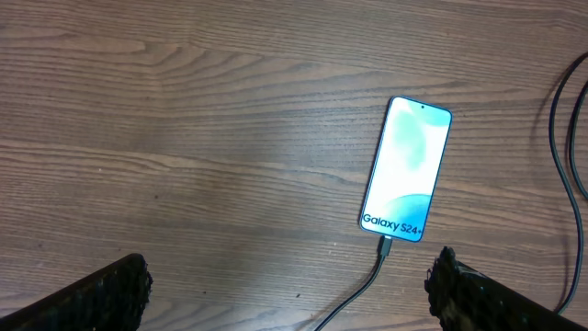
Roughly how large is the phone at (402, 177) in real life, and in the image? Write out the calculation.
Physical size: about 15.5 cm
Edge pixels: (388, 235), (422, 103)
Size in the image = sqrt((422 - 388)^2 + (235 - 103)^2) = 136 px
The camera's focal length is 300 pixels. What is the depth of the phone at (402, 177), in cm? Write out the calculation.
Distance from the camera = focal length * physical size / size in the image = 300 * 15.5 / 136 = 34.2 cm
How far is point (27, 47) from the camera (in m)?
0.320
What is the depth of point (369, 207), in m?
0.338
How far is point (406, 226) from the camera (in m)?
0.338
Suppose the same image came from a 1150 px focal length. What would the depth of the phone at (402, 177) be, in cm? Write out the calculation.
Distance from the camera = focal length * physical size / size in the image = 1150 * 15.5 / 136 = 131.1 cm
